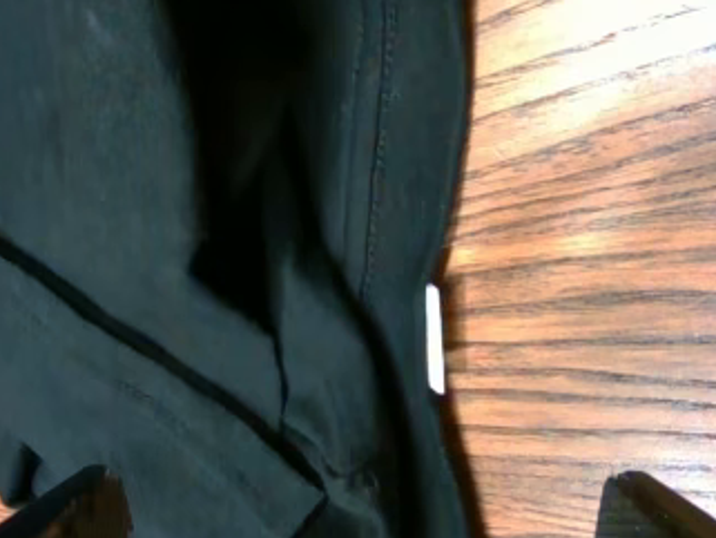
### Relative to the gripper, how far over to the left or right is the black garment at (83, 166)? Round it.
About 6 centimetres to the left, I think.

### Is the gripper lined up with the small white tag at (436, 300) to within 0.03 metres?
yep

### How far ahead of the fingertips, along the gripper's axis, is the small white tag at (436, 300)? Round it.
7 centimetres from the fingertips.

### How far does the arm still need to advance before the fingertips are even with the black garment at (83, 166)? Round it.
Still 8 centimetres.

